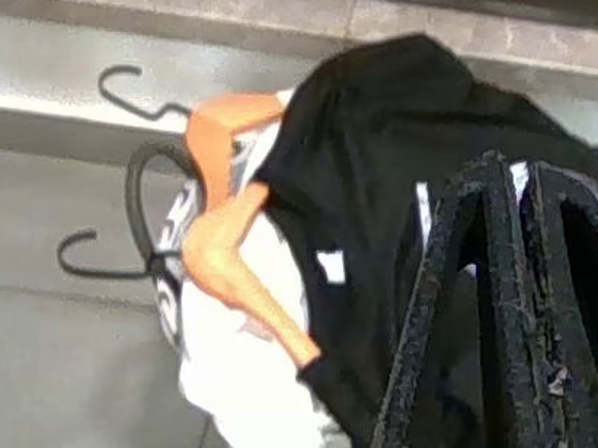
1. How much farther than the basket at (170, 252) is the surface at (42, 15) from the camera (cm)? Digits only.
41.5
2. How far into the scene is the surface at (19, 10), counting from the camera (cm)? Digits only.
122.0
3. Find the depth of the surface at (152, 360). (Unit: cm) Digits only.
115.9
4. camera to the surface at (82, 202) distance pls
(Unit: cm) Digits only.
133.9
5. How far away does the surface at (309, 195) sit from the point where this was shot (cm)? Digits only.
83.4
